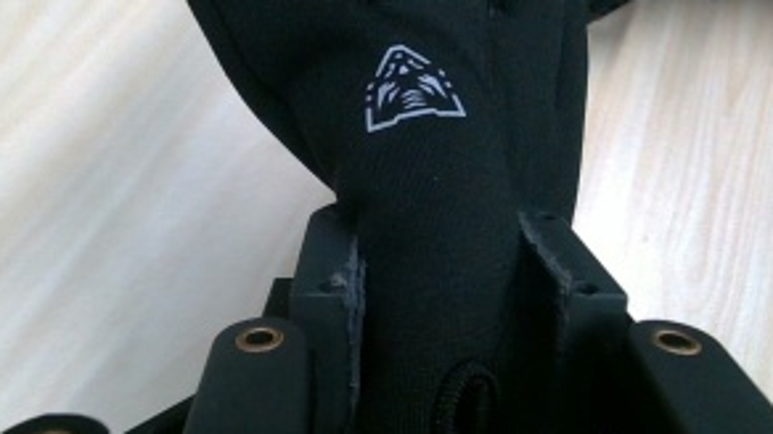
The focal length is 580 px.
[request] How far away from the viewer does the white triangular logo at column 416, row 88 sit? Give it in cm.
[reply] 9.8
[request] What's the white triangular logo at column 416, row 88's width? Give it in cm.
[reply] 1.5
